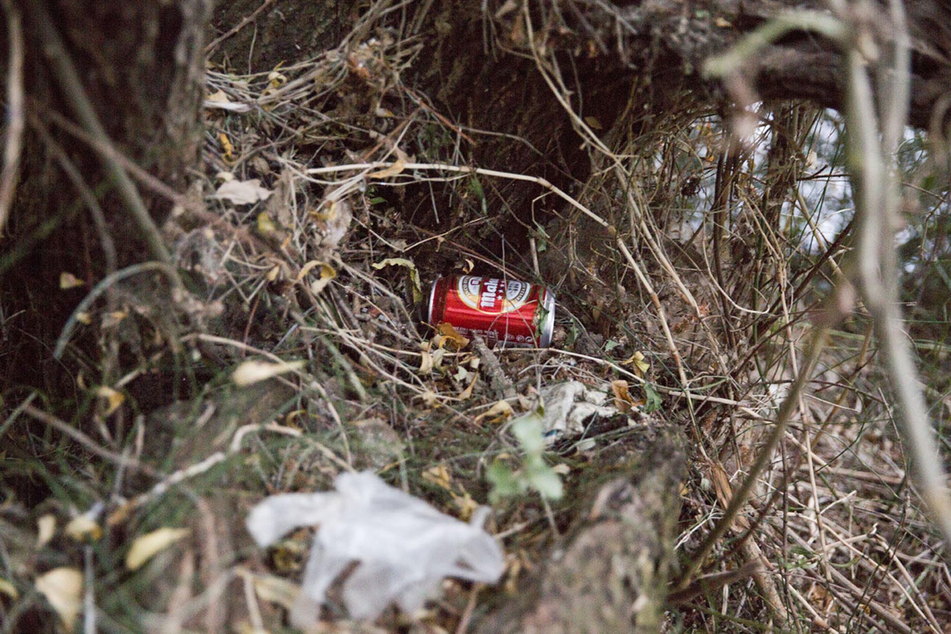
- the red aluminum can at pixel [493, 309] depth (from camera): 770 millimeters
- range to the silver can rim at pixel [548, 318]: 766 millimeters
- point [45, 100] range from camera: 466 millimeters
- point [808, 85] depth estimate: 572 millimeters
